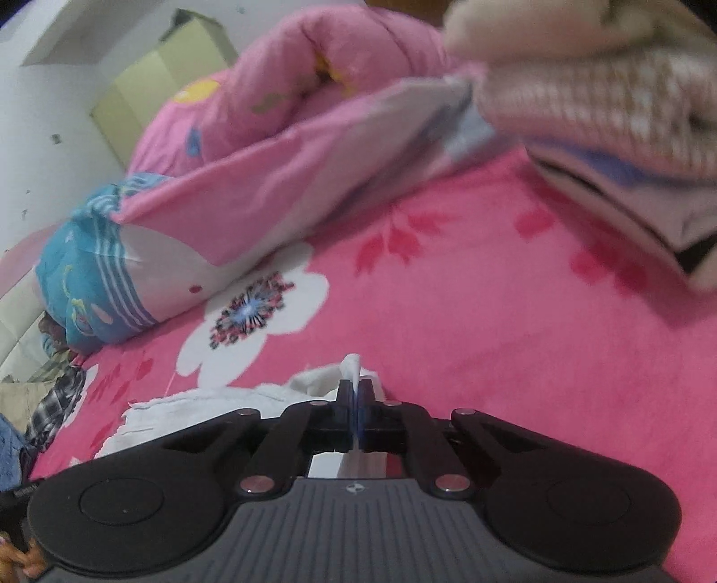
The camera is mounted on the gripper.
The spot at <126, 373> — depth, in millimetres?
480mm

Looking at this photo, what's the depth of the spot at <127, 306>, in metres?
0.470m

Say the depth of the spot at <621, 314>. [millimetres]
151mm

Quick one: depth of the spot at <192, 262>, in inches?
16.3in

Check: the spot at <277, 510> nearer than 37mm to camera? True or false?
false

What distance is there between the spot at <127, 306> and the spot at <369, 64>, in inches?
20.5in

